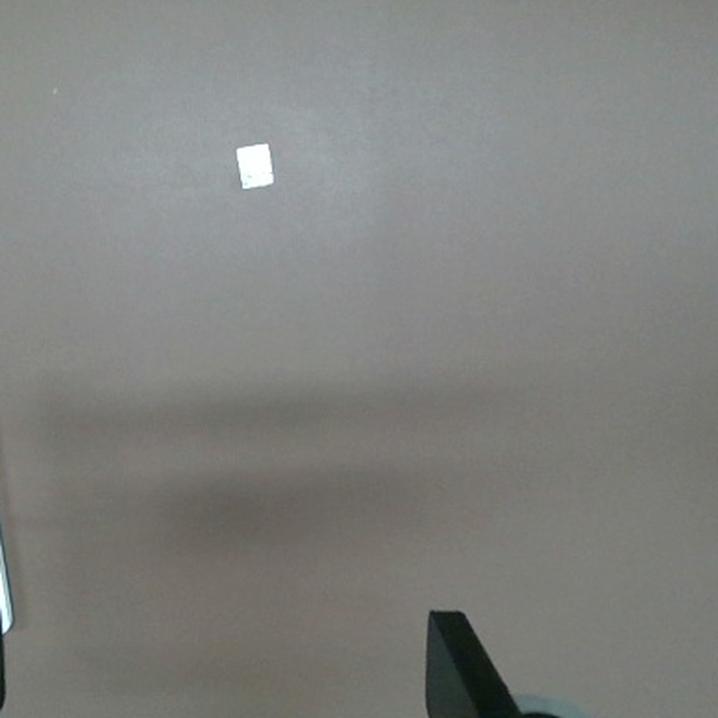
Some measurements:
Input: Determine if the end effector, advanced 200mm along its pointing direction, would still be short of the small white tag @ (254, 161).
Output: yep
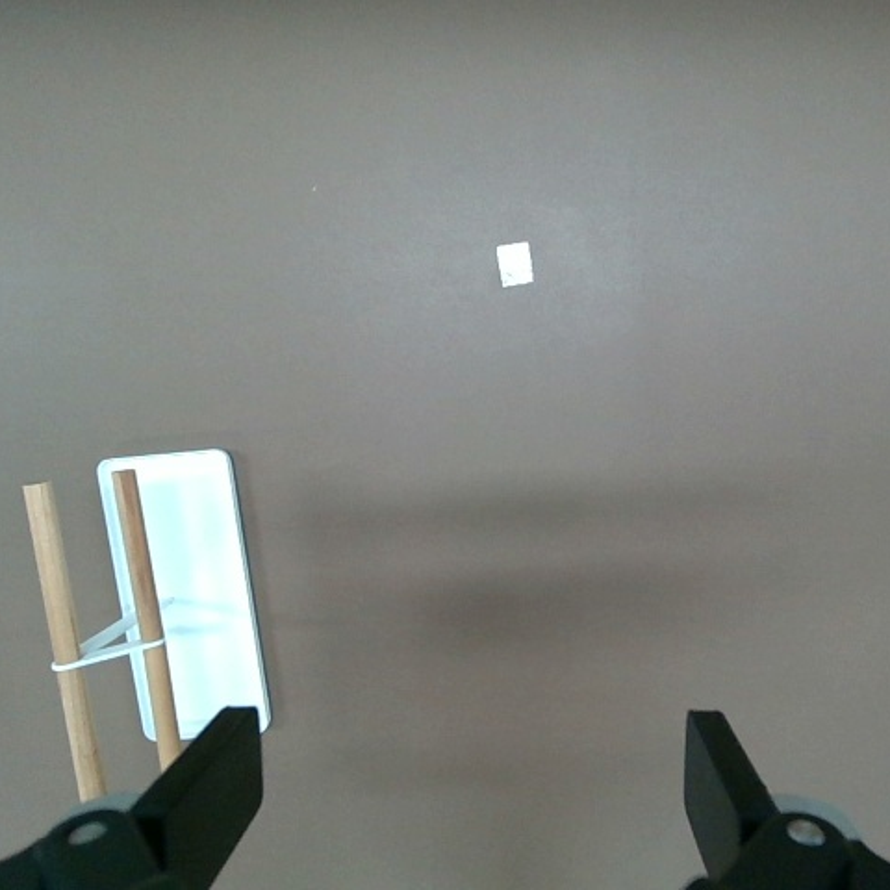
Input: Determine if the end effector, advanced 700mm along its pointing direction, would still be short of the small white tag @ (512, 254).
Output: nope
